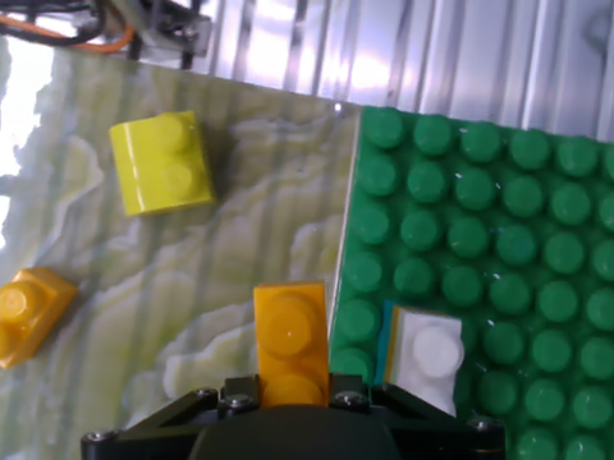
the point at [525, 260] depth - 38 centimeters
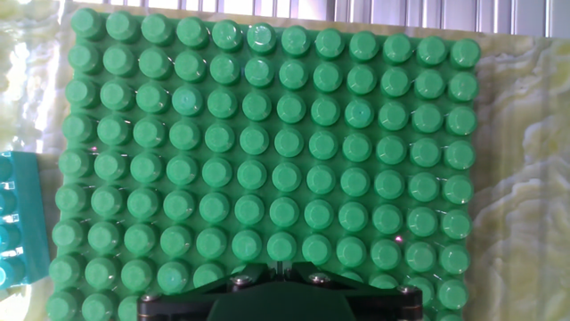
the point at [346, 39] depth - 38 centimeters
